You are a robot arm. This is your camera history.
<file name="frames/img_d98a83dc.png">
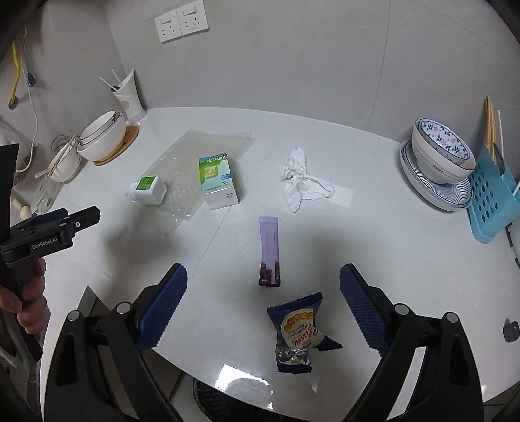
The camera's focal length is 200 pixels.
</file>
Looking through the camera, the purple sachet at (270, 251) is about 27.5cm away.
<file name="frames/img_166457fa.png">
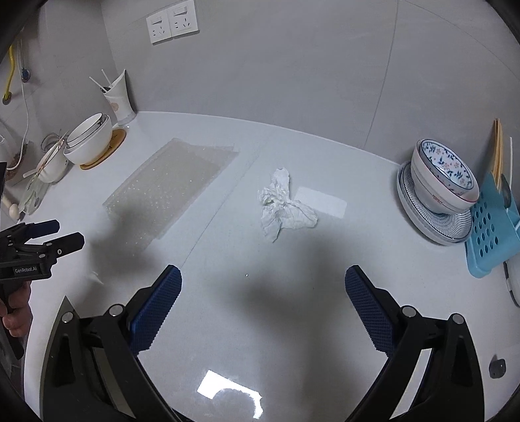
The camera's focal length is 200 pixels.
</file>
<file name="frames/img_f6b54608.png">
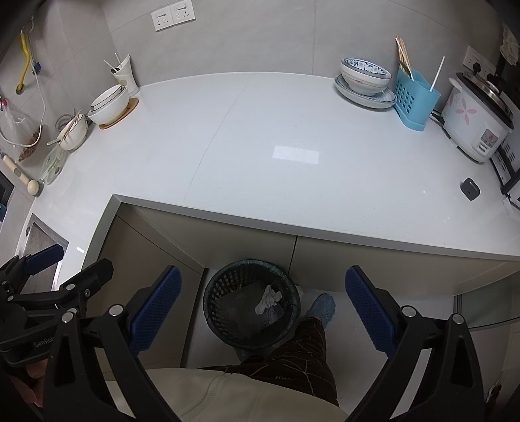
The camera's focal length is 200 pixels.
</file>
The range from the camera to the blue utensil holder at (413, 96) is 34.4cm.
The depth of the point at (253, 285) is 72.7cm.
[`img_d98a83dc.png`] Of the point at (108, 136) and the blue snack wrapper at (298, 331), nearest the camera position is the blue snack wrapper at (298, 331).
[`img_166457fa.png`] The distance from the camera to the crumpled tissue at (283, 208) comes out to 28.9cm.
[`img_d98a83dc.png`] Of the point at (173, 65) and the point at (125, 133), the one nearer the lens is the point at (173, 65).
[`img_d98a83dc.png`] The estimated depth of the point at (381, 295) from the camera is 7.4cm.
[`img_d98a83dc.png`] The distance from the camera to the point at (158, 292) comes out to 7.9cm.
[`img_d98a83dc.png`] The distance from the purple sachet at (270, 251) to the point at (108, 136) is 51.1cm.
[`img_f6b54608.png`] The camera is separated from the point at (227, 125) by 44.1cm.
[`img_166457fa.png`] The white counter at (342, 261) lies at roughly 25.6cm from the camera.
